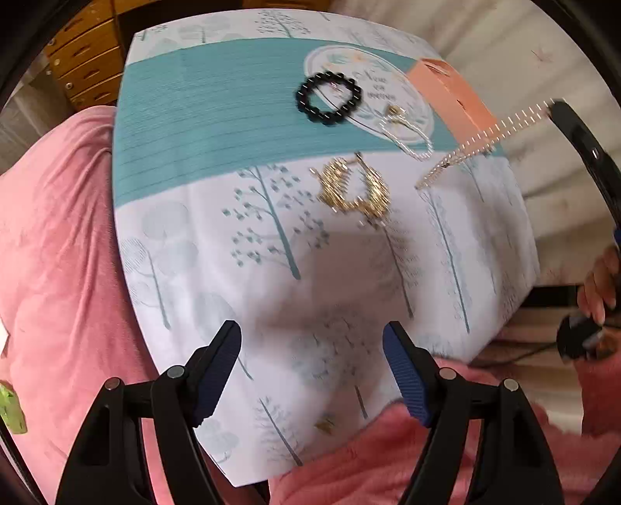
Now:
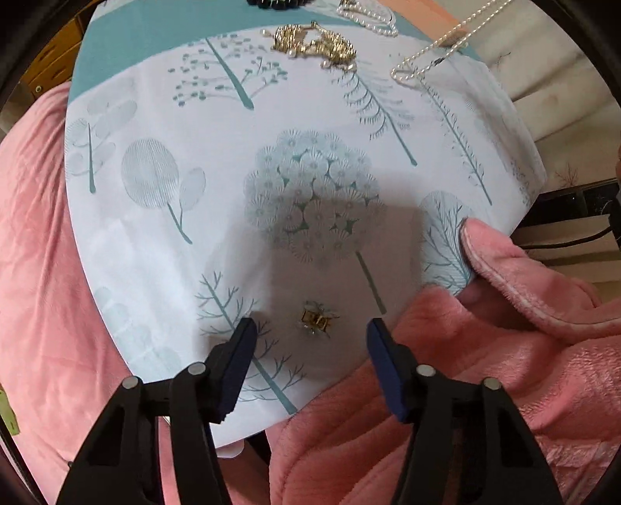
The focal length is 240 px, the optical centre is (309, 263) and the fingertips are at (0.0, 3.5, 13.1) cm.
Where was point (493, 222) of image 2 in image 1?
[466, 347]
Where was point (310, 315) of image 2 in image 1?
[321, 424]
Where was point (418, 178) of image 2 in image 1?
[410, 328]
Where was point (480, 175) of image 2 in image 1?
[466, 309]
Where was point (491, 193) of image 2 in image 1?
[471, 322]
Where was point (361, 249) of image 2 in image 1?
[358, 384]
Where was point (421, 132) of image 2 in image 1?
[425, 285]
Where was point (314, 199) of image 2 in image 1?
[335, 355]
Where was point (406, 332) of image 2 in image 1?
[375, 434]
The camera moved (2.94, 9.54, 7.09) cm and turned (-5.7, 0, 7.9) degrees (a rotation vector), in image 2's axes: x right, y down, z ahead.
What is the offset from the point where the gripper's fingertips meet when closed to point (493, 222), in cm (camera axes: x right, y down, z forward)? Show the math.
Match in image 1: (466, 347)
Lens distortion: too large to triangulate
Estimated depth: about 18.9 cm
Right of the camera: about 18.9 cm
Down from the camera: about -4.2 cm
Offset = (right, down, depth) - fingertips = (18.9, -4.2, 18.9) - (0.0, 3.5, 13.1) = (18.9, -7.7, 5.8) cm
If I closed now, would that point be between the fingertips? no
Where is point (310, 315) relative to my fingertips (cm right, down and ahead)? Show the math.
Match in image 1: (321, 424)
Lens distortion: too large to triangulate
Estimated depth: about 13.4 cm
Right of the camera = (x - centre x) * depth / focal length = (310 - 309) * 13.4 / 240 = 0.1 cm
Down from the camera = (y - centre y) * depth / focal length = (315 - 263) * 13.4 / 240 = 2.9 cm
Offset = (right, down, depth) - fingertips = (0.1, 2.9, 13.4) - (0.0, 3.5, 13.1) = (0.1, -0.6, 0.3) cm
If I closed now, would that point be between the fingertips? yes
